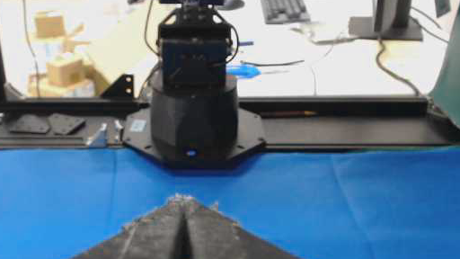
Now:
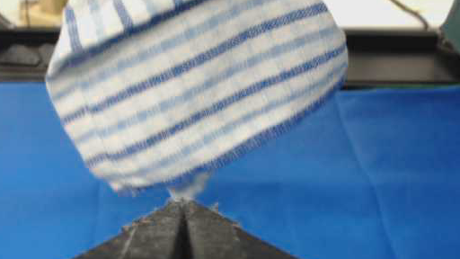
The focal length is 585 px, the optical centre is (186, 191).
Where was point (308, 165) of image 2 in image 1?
[306, 223]
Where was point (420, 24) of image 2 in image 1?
[411, 91]
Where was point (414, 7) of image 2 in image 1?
[405, 75]
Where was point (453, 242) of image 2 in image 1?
out of view
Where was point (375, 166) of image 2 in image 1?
[372, 224]
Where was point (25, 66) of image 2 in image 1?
[35, 134]
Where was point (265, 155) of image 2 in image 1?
[265, 214]
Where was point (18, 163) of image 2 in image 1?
[27, 224]
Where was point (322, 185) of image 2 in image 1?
[320, 243]
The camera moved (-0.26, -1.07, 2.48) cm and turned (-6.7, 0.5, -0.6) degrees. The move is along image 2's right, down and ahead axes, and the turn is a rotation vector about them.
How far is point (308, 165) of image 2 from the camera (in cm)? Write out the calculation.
In image 1: (306, 223)
Lens distortion: small
With the camera's turn undone = (306, 223) rotated by (6.7, -0.5, 0.6) degrees = (301, 156)
Disparity in y = 156 - 165 = -9 px, too small to triangulate
Depth ≈ 64.5 cm
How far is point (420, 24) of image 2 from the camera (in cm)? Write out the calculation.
In image 1: (411, 91)
Lens distortion: small
With the camera's turn undone = (411, 91) rotated by (6.7, -0.5, 0.6) degrees = (413, 22)
Disparity in x = 413 - 420 = -7 px, too small to triangulate
Depth ≈ 98.4 cm
